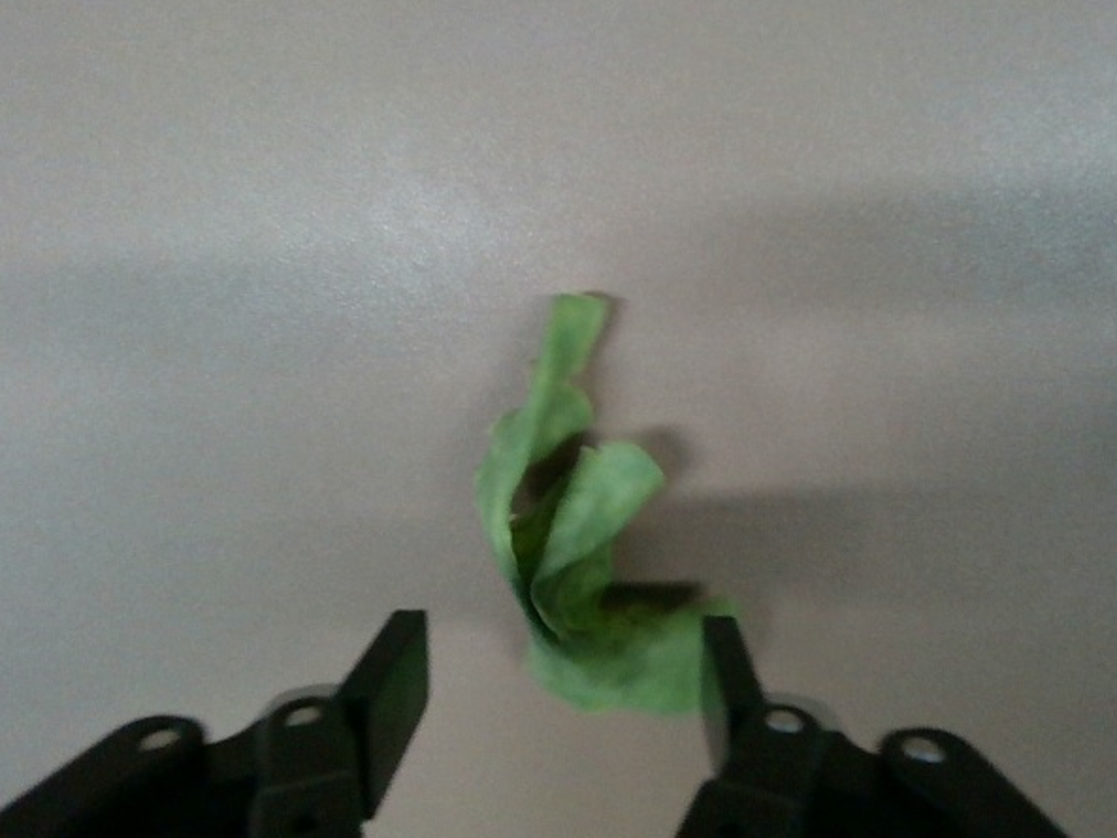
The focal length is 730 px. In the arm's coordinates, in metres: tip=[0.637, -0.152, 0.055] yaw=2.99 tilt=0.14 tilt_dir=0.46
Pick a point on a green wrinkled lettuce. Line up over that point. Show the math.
Green wrinkled lettuce: at (575, 535)
Where the gripper would land: (588, 590)
Error right in the image ≈ -0.002 m
Error up in the image ≈ 0.019 m
Image right, in the arm's axes = (cos(yaw), sin(yaw)) = (cos(2.99), sin(2.99)) = (-0.989, 0.151)
Image up, in the arm's axes = (-sin(yaw), cos(yaw)) = (-0.151, -0.989)
Move = error right × image right + error up × image up = -0.002 × (-0.989, 0.151) + 0.019 × (-0.151, -0.989) = (-0.001, -0.019) m
Goal = tip + move = (0.637, -0.152) + (-0.001, -0.019) = (0.636, -0.171) m
Length of the move = √((-0.001)² + (-0.019)²) = 0.019 m
Already lined up (within 0.02 m)? 0.019 < 0.02, so yes
